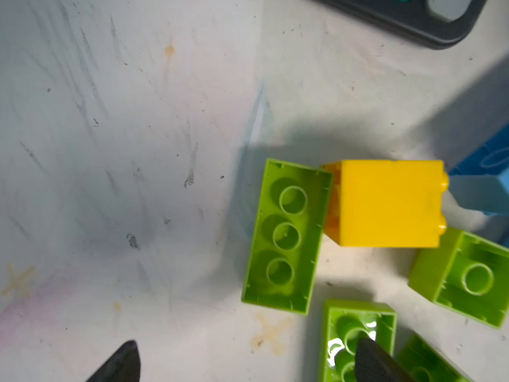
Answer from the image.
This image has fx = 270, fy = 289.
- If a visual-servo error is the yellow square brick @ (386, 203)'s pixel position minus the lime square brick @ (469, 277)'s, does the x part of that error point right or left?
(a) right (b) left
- b
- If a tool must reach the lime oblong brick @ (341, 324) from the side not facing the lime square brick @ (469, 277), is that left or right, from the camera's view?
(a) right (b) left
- b
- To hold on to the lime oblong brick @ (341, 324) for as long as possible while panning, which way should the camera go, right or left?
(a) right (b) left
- a
